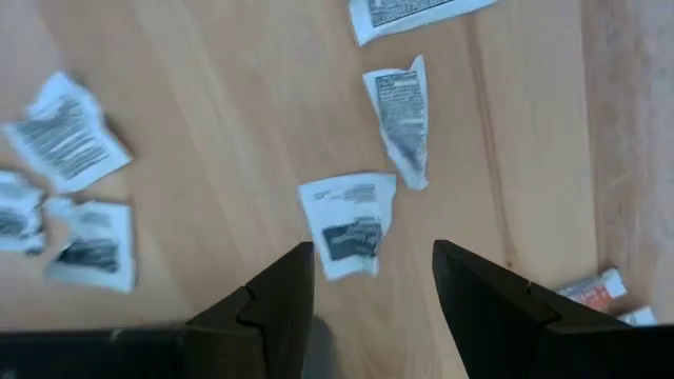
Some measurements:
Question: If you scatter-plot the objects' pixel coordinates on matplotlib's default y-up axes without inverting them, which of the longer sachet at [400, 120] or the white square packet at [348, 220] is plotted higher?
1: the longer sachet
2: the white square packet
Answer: 2

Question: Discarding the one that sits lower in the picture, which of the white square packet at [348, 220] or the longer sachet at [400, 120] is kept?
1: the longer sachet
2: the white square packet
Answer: 1

